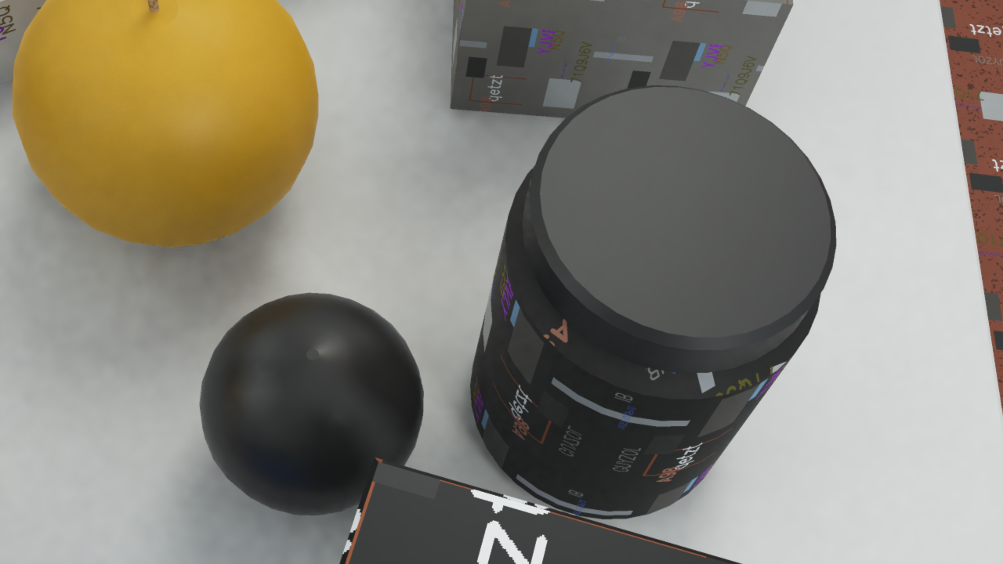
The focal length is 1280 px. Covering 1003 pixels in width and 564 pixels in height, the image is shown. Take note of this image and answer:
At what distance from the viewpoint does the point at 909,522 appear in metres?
0.363

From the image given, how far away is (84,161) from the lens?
324mm

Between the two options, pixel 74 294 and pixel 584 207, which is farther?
pixel 74 294

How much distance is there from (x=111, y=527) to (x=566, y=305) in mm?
145

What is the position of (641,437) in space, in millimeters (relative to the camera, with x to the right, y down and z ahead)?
(32, 36, 297)

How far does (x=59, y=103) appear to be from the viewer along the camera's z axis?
1.054 feet

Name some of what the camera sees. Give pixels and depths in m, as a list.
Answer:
- jar [646,297]: 0.266 m

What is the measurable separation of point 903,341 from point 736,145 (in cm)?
13.5

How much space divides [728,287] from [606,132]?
0.045 meters

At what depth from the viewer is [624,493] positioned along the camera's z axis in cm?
32.9

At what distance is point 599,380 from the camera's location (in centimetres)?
27.8

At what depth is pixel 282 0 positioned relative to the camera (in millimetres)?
429

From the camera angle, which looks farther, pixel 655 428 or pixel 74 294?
pixel 74 294

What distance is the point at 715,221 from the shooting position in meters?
0.277

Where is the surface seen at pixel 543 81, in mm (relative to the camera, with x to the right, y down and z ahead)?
(13, -63, 401)

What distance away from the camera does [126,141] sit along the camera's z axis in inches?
12.58

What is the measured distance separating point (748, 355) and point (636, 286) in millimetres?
29

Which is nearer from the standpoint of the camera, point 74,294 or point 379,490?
point 379,490
